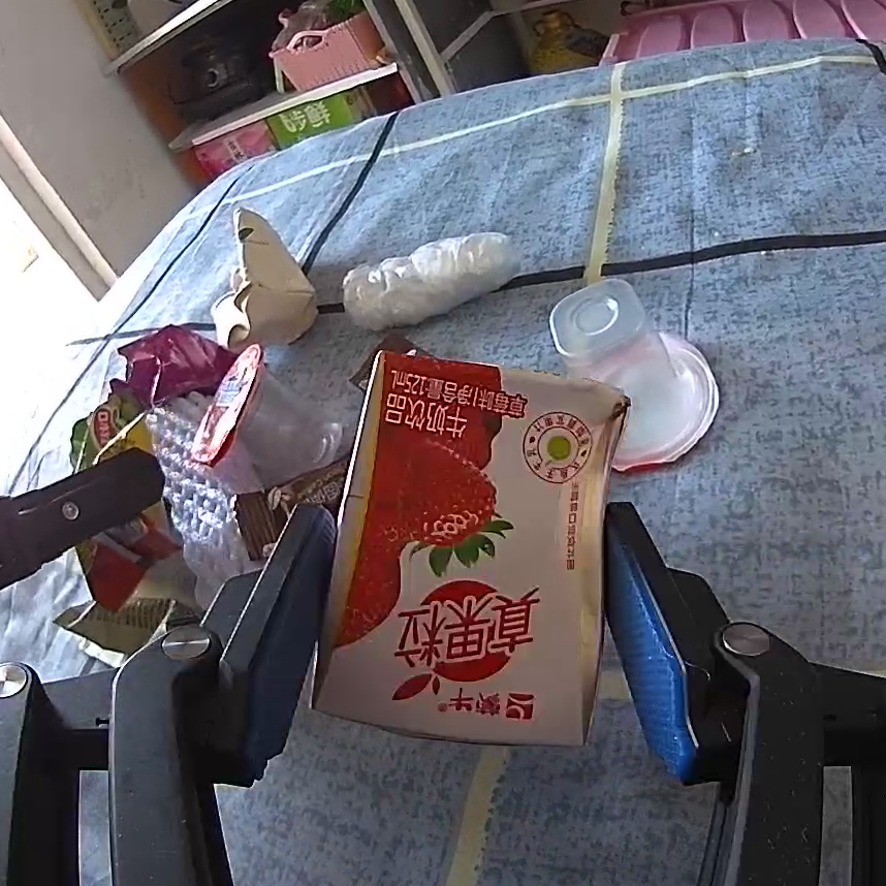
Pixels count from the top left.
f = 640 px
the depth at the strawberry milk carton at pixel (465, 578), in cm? 10.5
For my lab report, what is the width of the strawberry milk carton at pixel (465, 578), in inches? 1.8
